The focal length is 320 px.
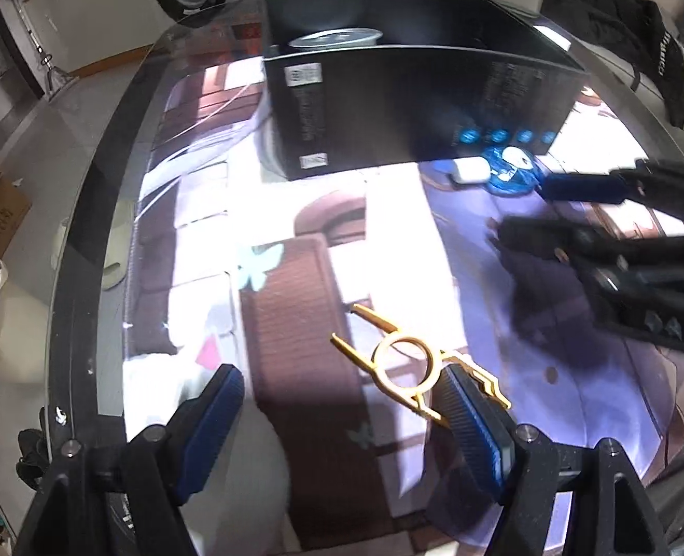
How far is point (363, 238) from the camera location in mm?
147

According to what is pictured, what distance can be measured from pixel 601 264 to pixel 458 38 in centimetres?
23.1

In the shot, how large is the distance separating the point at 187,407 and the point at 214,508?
2.29 inches

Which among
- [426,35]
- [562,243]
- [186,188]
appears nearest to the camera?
[562,243]

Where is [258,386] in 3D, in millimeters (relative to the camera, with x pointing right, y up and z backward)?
(-34, -43, -120)

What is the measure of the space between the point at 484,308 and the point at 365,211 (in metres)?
0.072

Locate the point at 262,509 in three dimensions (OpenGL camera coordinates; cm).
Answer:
(-3.1, -9.1, -9.9)

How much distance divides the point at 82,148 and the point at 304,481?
55.00 inches

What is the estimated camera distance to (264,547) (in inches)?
3.58

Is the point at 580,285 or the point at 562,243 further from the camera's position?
the point at 580,285

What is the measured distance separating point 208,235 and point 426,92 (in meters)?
0.125

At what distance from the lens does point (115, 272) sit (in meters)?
0.145

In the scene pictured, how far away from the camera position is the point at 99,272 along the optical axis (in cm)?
14.6

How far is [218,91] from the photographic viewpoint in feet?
0.678

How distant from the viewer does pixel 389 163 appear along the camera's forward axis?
0.165m

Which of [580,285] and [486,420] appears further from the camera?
[580,285]

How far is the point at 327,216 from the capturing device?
153mm

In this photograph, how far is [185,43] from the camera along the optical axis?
28.6cm

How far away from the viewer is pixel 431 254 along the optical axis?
14.3 centimetres

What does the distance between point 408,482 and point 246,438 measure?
0.066m

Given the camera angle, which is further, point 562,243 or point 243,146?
point 243,146

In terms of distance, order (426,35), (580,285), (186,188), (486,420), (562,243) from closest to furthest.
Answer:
(486,420) → (562,243) → (580,285) → (186,188) → (426,35)

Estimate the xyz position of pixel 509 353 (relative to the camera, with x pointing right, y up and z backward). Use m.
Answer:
(0.073, -0.033, -0.123)
